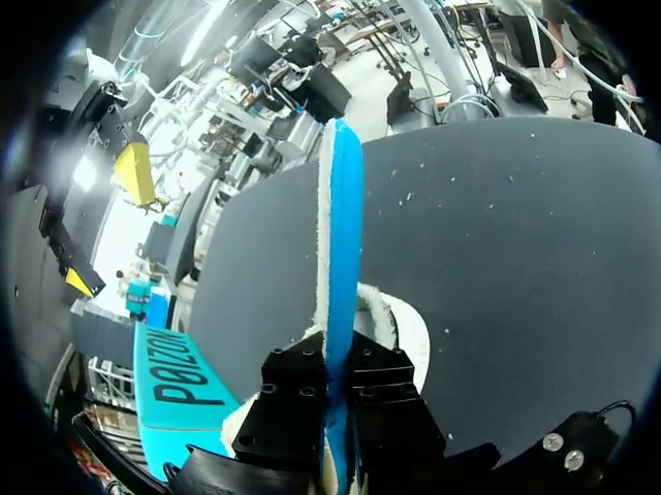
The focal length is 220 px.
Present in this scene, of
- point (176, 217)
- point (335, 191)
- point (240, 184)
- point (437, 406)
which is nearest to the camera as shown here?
point (335, 191)

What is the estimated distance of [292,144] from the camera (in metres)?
1.685

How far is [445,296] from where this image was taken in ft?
0.460

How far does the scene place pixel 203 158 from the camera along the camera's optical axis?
2887 mm

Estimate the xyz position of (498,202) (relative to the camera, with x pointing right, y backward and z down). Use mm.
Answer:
(127, -132, -39)

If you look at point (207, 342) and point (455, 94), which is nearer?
point (207, 342)

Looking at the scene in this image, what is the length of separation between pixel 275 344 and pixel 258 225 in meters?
0.212

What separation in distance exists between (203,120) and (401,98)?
3482mm

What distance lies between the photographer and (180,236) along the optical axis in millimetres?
1175

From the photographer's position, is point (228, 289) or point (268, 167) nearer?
point (228, 289)

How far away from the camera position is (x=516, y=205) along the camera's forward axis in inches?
4.77

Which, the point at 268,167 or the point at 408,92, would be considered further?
the point at 268,167

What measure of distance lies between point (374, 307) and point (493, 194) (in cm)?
13.1

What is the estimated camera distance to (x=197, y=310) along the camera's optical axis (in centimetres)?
44.6

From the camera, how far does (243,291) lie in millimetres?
320

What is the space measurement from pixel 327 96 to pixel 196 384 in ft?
7.234

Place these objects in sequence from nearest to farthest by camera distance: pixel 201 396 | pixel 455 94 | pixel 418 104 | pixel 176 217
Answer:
pixel 201 396
pixel 455 94
pixel 418 104
pixel 176 217

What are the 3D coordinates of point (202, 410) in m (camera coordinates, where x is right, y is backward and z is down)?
(-0.164, -0.178, 0.195)

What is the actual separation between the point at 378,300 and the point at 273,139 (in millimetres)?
1970

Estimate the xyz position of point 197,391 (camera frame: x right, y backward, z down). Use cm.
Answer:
(-19.7, -21.8, 19.8)

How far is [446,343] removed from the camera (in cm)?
12.7

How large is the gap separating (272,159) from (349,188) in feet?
7.591

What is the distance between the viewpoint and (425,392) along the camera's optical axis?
122mm
